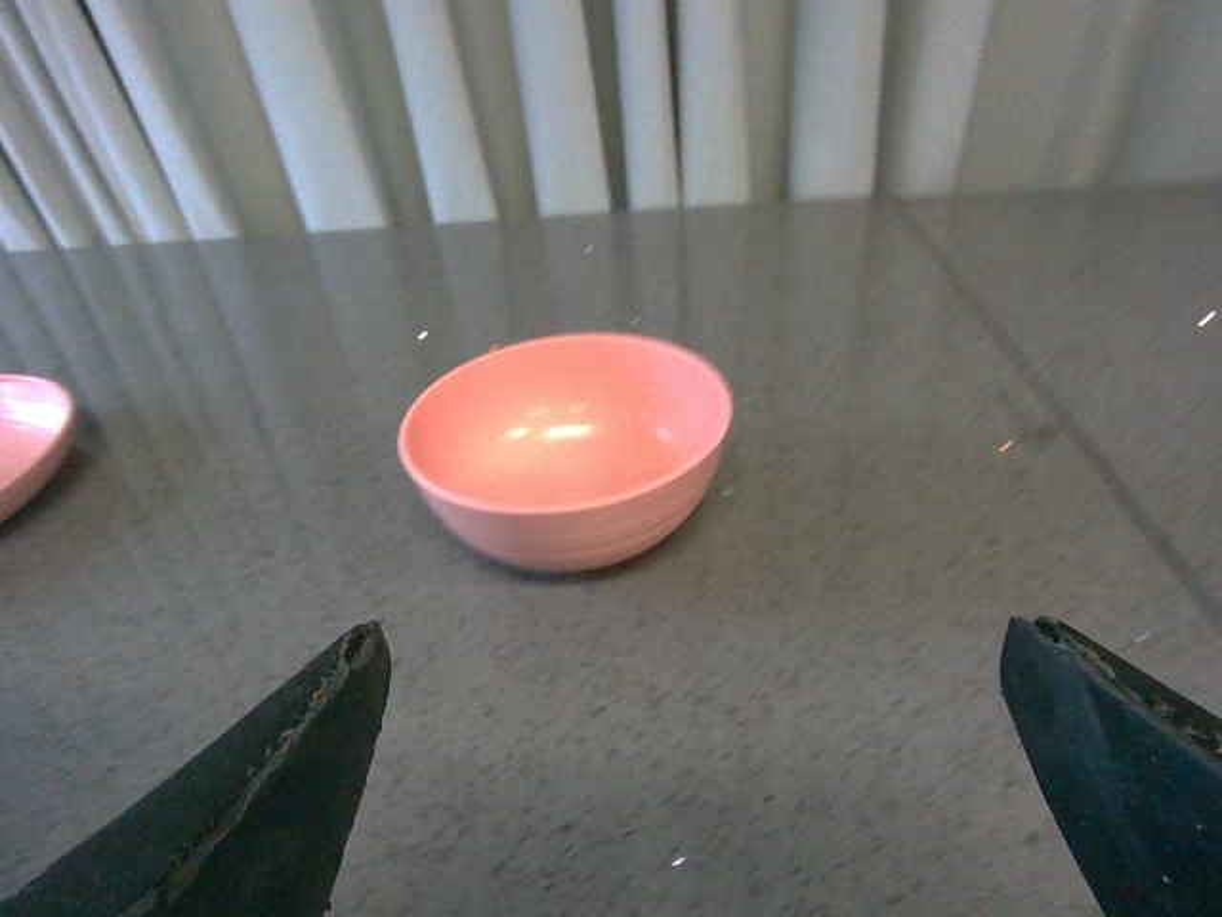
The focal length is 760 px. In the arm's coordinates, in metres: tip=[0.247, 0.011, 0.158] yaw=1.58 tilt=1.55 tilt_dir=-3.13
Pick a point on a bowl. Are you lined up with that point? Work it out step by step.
Bowl: at (568, 449)
Going straight down, the gripper lands: below the picture
Error right in the picture ≈ -0.039 m
Error up in the picture ≈ 0.255 m
Picture right, in the arm's axes = (cos(yaw), sin(yaw)) = (cos(1.58), sin(1.58)) = (-0.009, 1.000)
Picture up, in the arm's axes = (-sin(yaw), cos(yaw)) = (-1.000, -0.009)
Move = error right * picture right + error up * picture up = -0.039 * (-0.009, 1.000) + 0.255 * (-1.000, -0.009) = (-0.255, -0.041) m
Goal = tip + move = (0.247, 0.011) + (-0.255, -0.041) = (-0.008, -0.030) m
Length of the move = sqrt((-0.255)^2 + (-0.041)^2) = 0.258 m
Lined up (within 0.02 m)? 0.258 >= 0.02, so no
